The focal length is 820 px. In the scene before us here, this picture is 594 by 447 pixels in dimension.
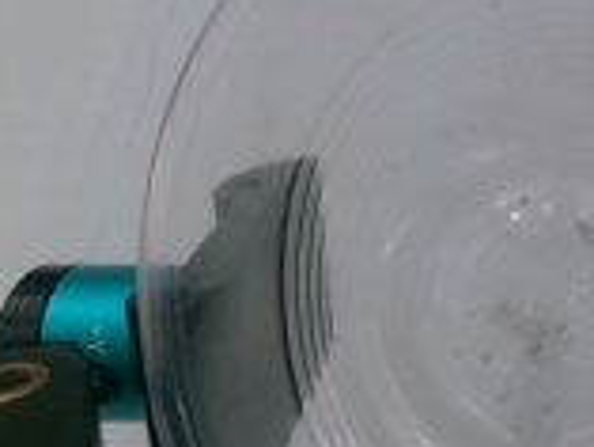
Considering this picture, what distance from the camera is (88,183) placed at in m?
0.257

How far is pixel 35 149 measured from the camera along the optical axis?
0.873 ft

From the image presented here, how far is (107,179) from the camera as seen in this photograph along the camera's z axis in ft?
0.841

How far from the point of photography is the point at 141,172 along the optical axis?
254 mm

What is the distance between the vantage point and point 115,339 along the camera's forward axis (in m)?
0.087

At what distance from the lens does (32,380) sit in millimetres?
78

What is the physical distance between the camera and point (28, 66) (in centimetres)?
28.0

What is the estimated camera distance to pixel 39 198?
0.849ft

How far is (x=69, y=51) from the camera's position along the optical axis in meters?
0.280
